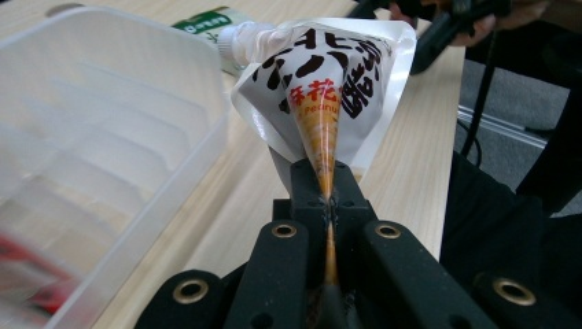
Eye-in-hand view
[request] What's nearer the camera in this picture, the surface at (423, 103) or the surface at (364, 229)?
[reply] surface at (364, 229)
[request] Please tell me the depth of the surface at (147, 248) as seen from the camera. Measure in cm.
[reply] 21.0
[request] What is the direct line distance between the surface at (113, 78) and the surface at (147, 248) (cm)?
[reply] 14.7
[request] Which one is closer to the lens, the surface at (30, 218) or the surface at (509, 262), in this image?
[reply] surface at (30, 218)
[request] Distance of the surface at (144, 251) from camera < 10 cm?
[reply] no
